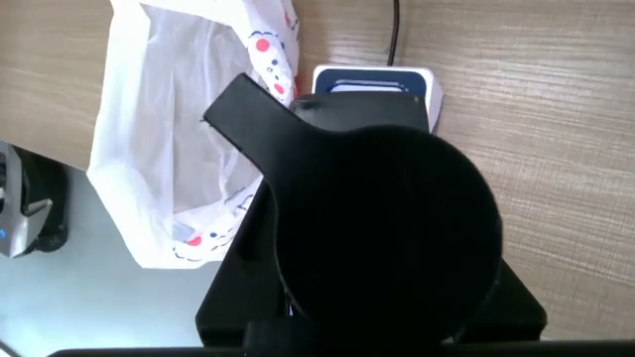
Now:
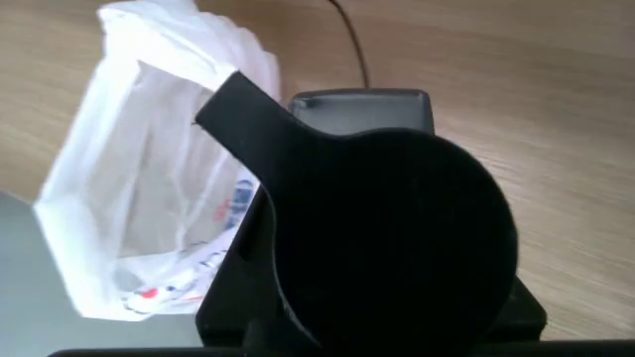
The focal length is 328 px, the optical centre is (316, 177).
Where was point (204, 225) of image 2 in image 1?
[242, 171]
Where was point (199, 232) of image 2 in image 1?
[239, 178]
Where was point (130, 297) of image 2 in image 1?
[180, 246]
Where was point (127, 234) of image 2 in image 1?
[176, 190]
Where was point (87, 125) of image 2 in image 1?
[116, 89]
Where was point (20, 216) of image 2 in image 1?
hidden
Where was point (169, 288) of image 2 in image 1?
[212, 234]
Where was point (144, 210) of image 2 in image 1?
[186, 165]
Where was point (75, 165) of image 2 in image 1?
[114, 130]
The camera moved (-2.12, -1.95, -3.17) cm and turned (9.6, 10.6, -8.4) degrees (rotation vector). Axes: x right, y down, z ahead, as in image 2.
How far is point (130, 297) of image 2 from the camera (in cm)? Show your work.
Match in image 1: (180, 246)
Lens distortion: small
With the camera's turn undone = (180, 246) rotated by (-9.6, -10.6, 8.4) degrees = (78, 288)
Shift in x = 78 - 130 = -52 px
Pixels from centre = 78 - 316 = -238 px
Depth = (focal length * move right - pixels from centre * move ahead) / shift = (328 * (-2.12) - (-238) * (-3.17)) / (-52) = (-695.36 - 754.46) / (-52) = -1449.82 / (-52) = 27.9 cm
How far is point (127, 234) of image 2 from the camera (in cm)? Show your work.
Match in image 1: (176, 190)
Lens distortion: small
With the camera's turn undone = (176, 190) rotated by (-9.6, -10.6, 8.4) degrees = (89, 222)
Shift in x = 89 - 127 = -38 px
Pixels from centre = 89 - 316 = -227 px
Depth = (focal length * move right - pixels from centre * move ahead) / shift = (328 * (-2.12) - (-227) * (-3.17)) / (-38) = (-695.36 - 719.59) / (-38) = -1414.95 / (-38) = 37.2 cm
